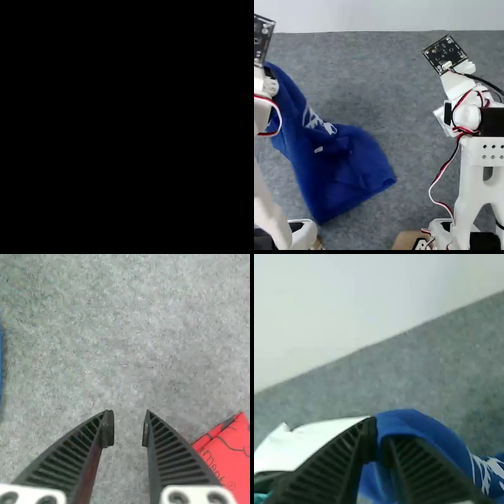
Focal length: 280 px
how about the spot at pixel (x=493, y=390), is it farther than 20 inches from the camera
Nope
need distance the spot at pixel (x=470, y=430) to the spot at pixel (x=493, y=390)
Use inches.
2.8 inches
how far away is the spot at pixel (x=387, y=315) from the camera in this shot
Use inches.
20.4 inches
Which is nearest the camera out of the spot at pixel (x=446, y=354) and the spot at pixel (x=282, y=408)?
The spot at pixel (x=446, y=354)
